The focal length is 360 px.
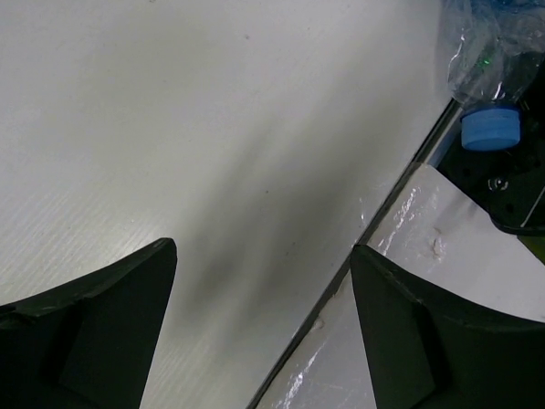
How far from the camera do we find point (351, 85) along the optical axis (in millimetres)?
244

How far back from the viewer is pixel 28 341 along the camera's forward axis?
64 mm

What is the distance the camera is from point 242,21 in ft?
0.773

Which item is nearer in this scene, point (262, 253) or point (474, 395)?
point (474, 395)

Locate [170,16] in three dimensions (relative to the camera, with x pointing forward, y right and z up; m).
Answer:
(0.228, -0.065, 0.118)

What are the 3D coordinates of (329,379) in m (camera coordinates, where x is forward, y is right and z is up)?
(0.215, 0.035, -0.107)

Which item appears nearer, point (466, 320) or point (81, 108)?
point (466, 320)

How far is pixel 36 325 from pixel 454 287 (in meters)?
0.238

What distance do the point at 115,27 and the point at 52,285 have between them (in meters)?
0.157

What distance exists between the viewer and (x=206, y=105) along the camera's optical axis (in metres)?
0.225

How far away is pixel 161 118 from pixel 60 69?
0.064 meters

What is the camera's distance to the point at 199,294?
0.211 meters

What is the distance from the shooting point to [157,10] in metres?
0.227

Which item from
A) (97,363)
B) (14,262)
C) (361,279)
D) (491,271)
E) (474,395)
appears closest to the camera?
(474,395)

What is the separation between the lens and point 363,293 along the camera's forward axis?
12.6 cm

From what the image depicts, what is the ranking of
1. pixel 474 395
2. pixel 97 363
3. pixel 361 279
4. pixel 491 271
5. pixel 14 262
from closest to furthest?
pixel 474 395, pixel 97 363, pixel 361 279, pixel 14 262, pixel 491 271

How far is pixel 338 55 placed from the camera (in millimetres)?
244

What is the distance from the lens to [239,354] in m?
0.211

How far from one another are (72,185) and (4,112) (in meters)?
0.056

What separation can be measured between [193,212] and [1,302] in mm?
114

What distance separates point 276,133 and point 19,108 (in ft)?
0.492

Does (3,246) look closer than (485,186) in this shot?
Yes

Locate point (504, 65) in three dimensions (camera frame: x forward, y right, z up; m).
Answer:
(0.224, 0.146, 0.088)
